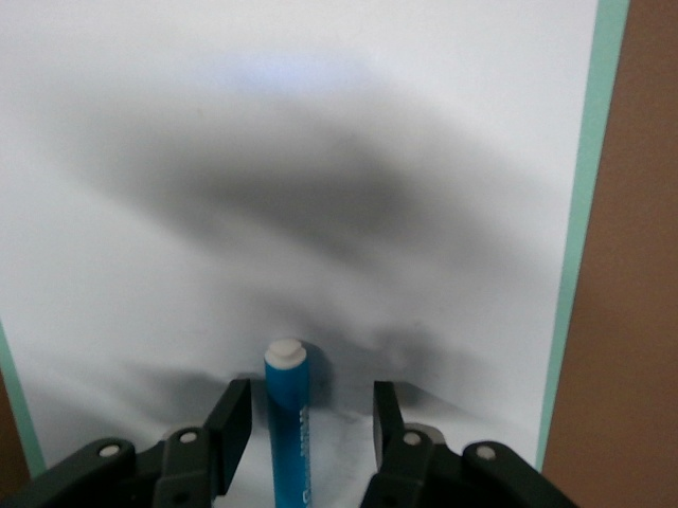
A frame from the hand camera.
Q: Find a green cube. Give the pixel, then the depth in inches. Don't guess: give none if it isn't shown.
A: none
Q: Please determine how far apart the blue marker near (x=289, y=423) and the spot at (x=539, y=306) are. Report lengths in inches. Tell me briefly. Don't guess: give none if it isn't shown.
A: Approximately 4.0 inches.
